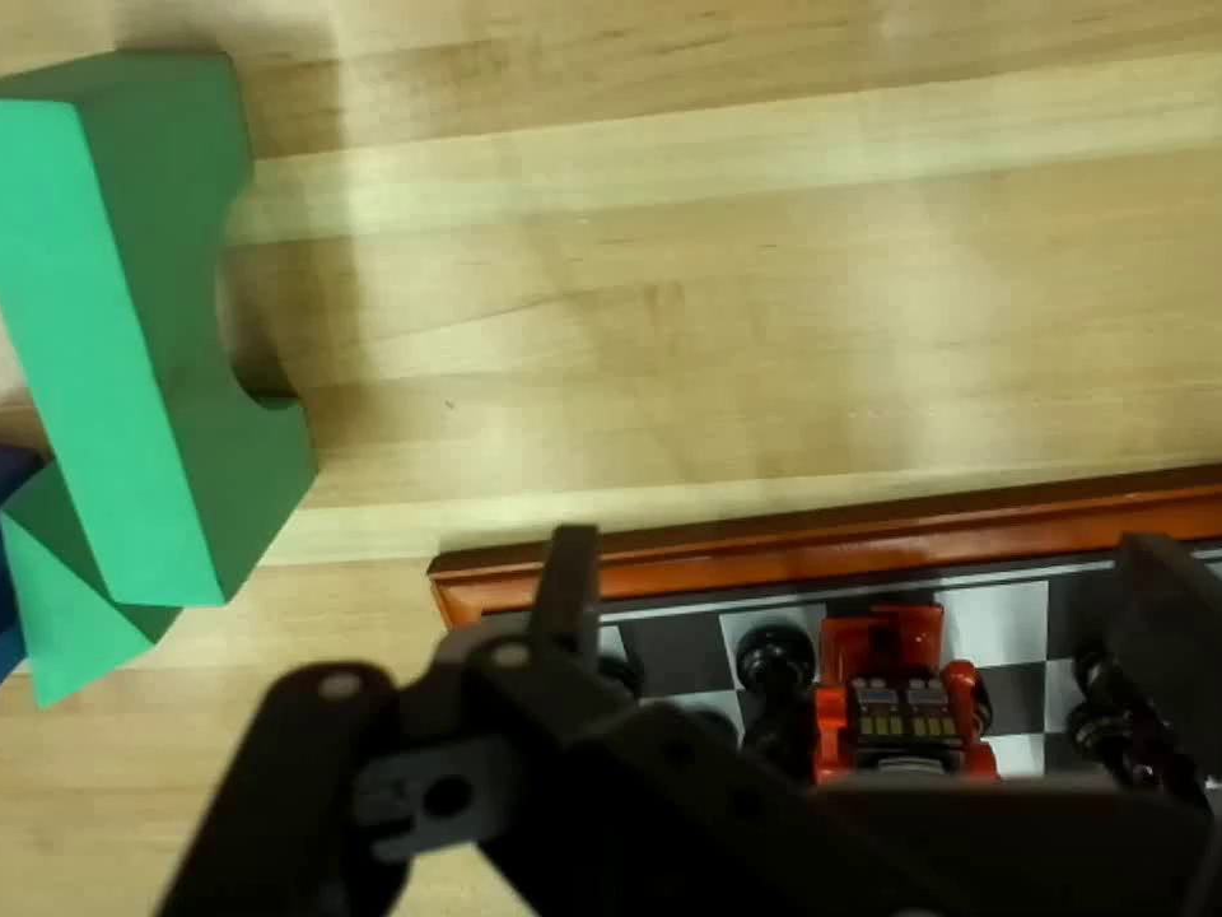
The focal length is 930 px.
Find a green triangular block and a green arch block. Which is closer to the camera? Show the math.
Green triangular block: pixel (88, 632), depth ≈ 34.9 cm
Green arch block: pixel (93, 148), depth ≈ 21.8 cm
Depths: 21.8 < 34.9
Closer: green arch block
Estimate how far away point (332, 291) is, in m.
0.31
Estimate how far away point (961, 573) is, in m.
0.34
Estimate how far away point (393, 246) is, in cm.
30.3
